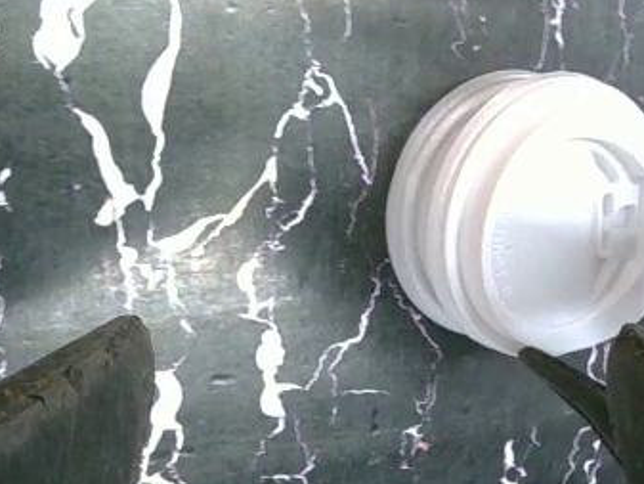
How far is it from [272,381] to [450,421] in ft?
0.234

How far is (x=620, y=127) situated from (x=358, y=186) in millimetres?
82

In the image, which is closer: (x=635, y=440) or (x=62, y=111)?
(x=635, y=440)

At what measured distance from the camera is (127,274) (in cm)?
23.7

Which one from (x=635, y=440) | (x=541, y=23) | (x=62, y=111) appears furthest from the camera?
(x=541, y=23)

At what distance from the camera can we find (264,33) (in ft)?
0.774

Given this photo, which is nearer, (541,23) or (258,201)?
(258,201)

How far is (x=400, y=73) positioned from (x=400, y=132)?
1.8cm

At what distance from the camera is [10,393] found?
0.109 metres

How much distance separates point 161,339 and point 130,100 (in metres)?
0.069

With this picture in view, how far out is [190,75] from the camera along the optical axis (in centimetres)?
23.1

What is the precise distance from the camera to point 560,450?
1.042 ft

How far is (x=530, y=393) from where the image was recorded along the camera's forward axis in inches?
11.99

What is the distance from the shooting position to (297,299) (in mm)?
259

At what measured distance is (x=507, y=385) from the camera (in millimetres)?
300

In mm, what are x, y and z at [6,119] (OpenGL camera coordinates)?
(-79, 31, -216)

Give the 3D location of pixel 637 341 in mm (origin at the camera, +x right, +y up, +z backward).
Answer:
(51, -16, -130)

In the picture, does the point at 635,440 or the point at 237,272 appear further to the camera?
the point at 237,272

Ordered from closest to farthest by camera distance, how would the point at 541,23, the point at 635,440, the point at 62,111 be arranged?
the point at 635,440, the point at 62,111, the point at 541,23

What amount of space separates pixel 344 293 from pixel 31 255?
0.094 meters

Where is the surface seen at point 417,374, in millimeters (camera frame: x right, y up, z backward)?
(33, -45, -283)

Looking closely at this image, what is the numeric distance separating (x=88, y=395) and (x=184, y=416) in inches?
5.35

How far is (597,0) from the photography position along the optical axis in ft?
0.908
